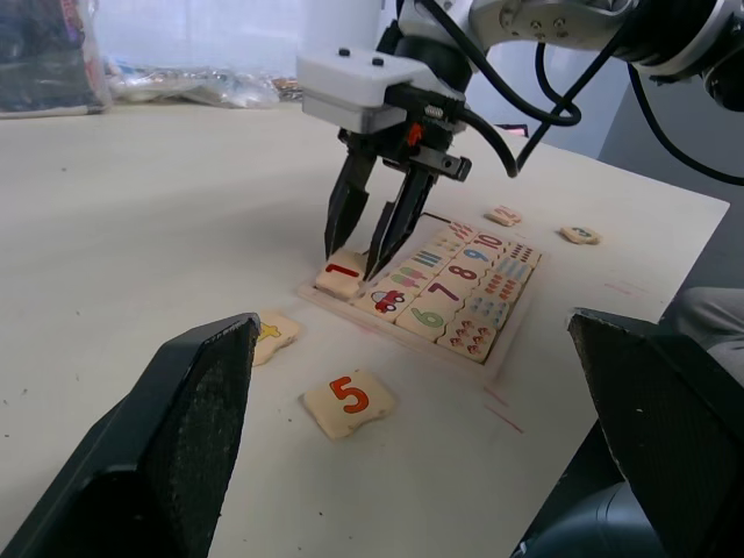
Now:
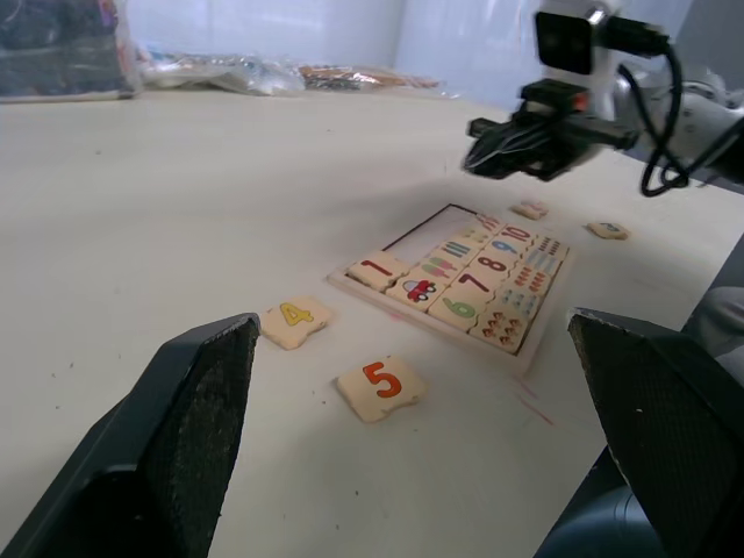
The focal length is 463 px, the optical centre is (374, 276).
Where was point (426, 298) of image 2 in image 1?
[394, 308]
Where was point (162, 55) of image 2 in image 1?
[132, 69]
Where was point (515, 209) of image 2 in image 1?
[488, 216]
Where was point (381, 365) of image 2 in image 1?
[349, 380]
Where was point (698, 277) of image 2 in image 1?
[669, 279]
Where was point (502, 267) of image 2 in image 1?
[473, 276]
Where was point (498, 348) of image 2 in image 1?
[465, 357]
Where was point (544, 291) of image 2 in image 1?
[514, 298]
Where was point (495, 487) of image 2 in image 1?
[461, 500]
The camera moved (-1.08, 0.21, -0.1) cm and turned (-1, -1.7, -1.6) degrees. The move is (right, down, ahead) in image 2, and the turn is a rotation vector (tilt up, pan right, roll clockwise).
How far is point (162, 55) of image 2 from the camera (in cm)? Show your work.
Same point in image 1: (132, 69)
Lens distortion: small
With the camera's turn undone = (132, 69) rotated by (1, 1.7, 1.6) degrees = (153, 56)
Disparity in x = 153 - 162 = -9 px, too small to triangulate
Depth ~ 61.2 cm
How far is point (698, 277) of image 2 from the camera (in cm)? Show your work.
Same point in image 1: (669, 279)
Lens distortion: small
With the camera's turn undone = (669, 279) rotated by (1, 1.7, 1.6) degrees = (689, 279)
Disparity in x = 689 - 698 = -9 px, too small to triangulate
Depth ~ 39.8 cm
